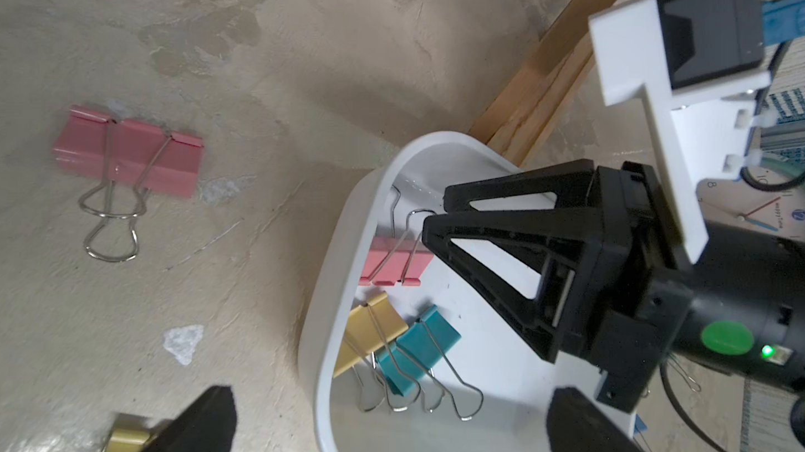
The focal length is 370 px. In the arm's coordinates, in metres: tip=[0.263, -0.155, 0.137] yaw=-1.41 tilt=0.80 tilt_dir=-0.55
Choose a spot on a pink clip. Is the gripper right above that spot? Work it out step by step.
Pink clip: pixel (129, 158)
Going straight down, the gripper lands at: (266, 318)
Gap right in the image ≈ -0.063 m
Gap up in the image ≈ 0.070 m
Image right, in the arm's axes = (cos(yaw), sin(yaw)) = (cos(-1.41), sin(-1.41)) = (0.160, -0.987)
Image up, in the arm's axes = (-sin(yaw), cos(yaw)) = (0.987, 0.160)
Move = gap right × image right + gap up × image up = -0.063 × (0.160, -0.987) + 0.070 × (0.987, 0.160) = (0.059, 0.073) m
Target = tip + move = (0.263, -0.155) + (0.059, 0.073) = (0.322, -0.082) m
Length of the move = √(0.059² + 0.073²) = 0.094 m
Lined up (within 0.02 m)? 0.094 ≥ 0.02, so no
